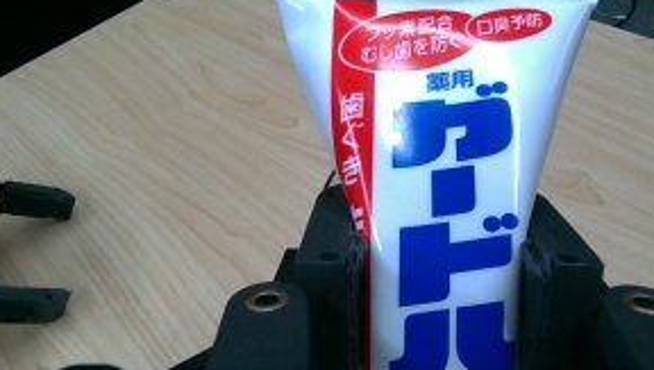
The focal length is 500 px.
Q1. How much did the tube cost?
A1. I can't tell its price from the photo.

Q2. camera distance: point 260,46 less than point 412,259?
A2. nope

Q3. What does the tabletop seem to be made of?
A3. Wood or wood-look laminate

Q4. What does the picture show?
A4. A black gripper holds a white tube with blue and red Japanese lettering above a light wood-grain surface.

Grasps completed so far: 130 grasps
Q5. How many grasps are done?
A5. 130 grasps

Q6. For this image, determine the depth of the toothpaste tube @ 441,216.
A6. roughly 8.1 centimetres

